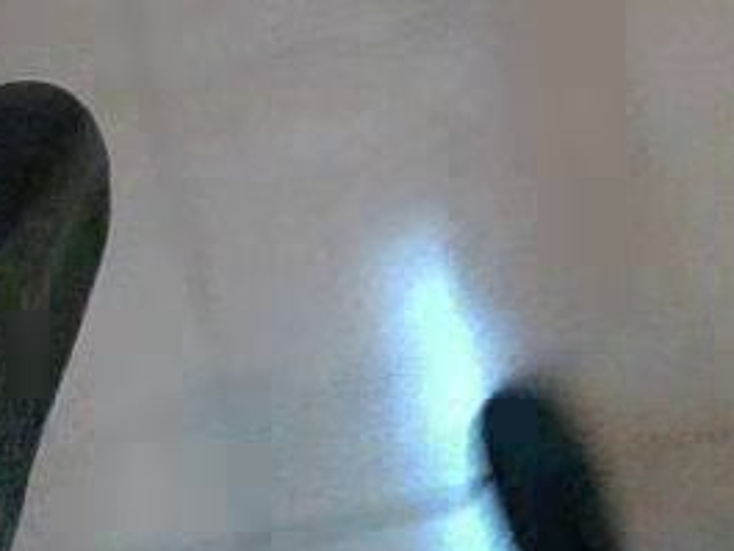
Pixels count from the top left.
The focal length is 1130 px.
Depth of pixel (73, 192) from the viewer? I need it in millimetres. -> 95
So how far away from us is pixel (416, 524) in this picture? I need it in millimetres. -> 689
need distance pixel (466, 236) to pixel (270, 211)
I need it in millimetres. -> 126
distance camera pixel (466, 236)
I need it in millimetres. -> 693
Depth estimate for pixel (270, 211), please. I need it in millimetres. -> 710
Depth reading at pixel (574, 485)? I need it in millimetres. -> 617
